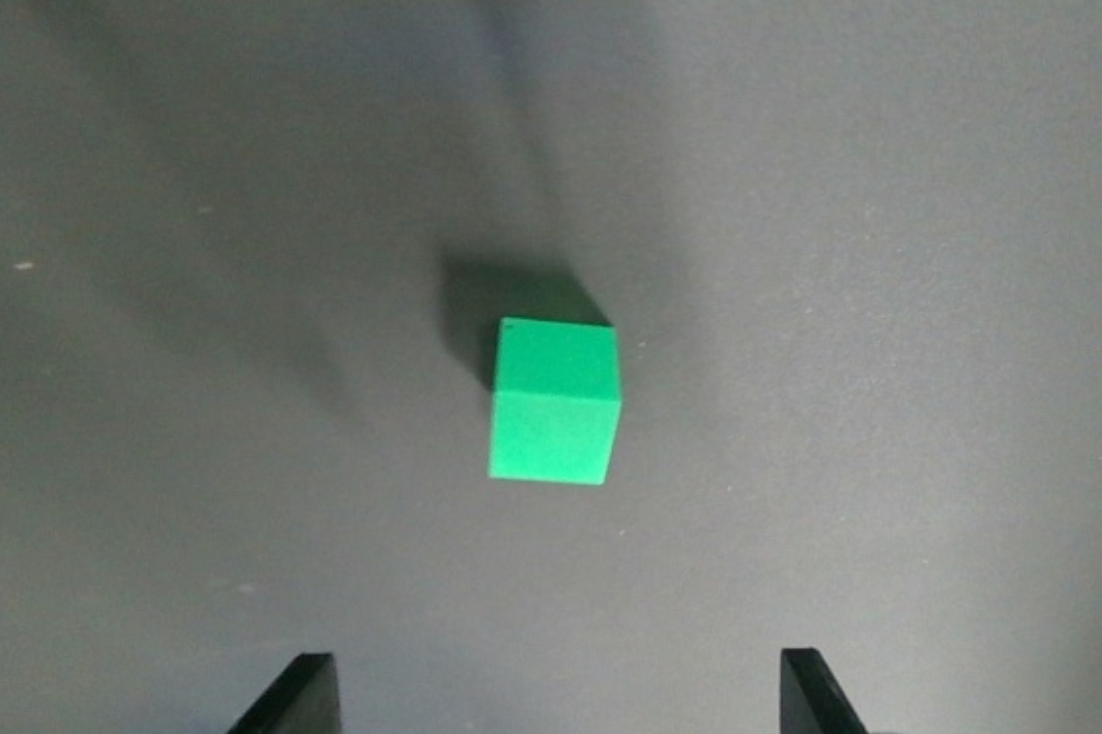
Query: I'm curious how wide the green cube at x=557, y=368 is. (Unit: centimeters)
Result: 3.5 centimeters
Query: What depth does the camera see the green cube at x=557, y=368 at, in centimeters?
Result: 21.7 centimeters
